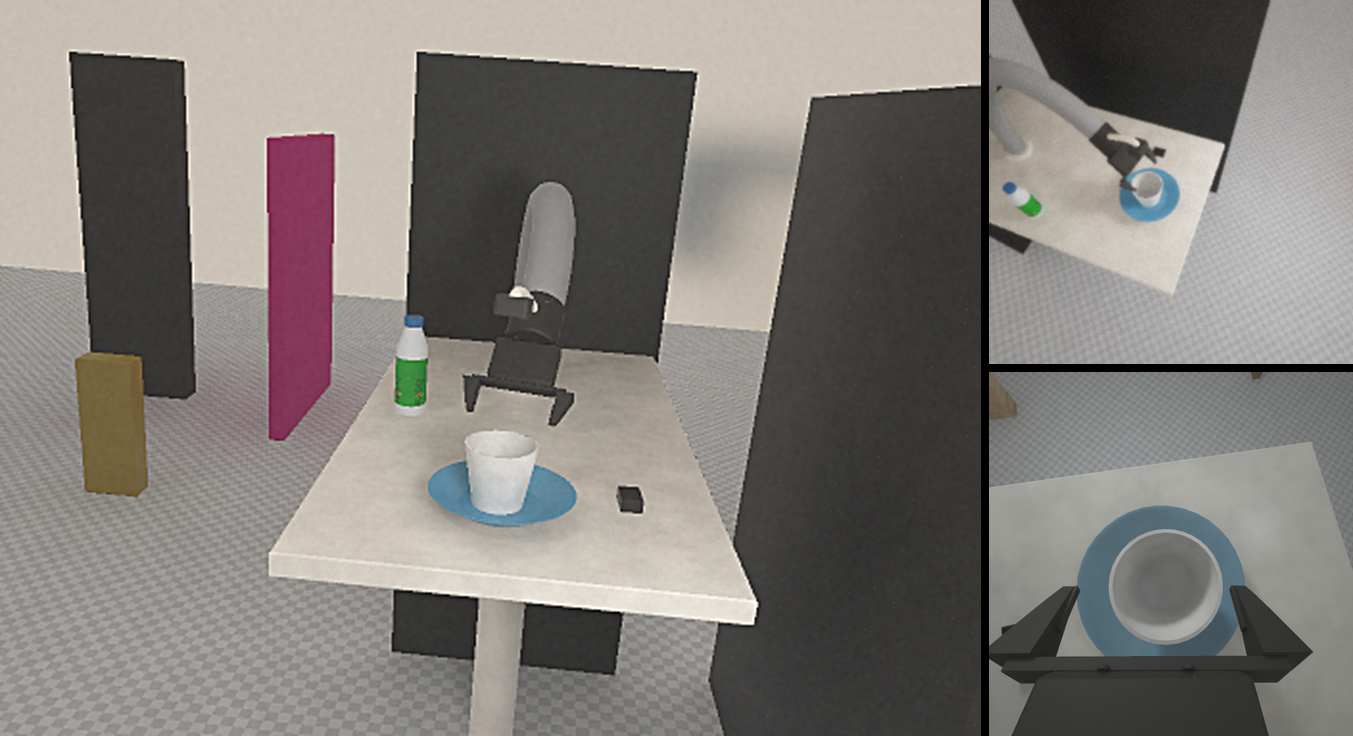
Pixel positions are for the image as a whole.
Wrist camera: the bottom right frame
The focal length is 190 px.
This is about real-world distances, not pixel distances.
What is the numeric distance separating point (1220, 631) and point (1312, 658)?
0.12 metres

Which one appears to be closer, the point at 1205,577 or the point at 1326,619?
the point at 1205,577

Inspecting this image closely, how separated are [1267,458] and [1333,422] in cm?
144.2

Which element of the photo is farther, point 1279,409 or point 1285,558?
point 1279,409

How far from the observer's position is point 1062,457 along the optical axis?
112.1 centimetres

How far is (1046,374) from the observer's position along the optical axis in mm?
1211

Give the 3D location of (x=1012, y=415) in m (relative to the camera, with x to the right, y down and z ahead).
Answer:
(-0.929, -0.814, 1.142)

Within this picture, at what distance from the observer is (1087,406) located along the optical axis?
3.871 feet

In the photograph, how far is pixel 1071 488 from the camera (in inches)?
9.95

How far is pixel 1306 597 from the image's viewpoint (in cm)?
23.6

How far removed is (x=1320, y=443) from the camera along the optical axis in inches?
46.14

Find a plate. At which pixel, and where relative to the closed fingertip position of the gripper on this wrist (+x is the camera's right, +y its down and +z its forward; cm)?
[1102, 563], offset (-6.9, -1.0, 10.3)

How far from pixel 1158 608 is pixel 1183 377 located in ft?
5.07

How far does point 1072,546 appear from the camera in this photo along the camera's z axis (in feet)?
0.79

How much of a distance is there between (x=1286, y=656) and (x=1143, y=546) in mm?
128

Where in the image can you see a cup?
(1165, 586)

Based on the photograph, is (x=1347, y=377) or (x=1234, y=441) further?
(x=1347, y=377)

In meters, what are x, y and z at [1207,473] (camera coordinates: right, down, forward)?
(0.048, -0.107, 0.260)

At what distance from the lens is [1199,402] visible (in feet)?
3.94
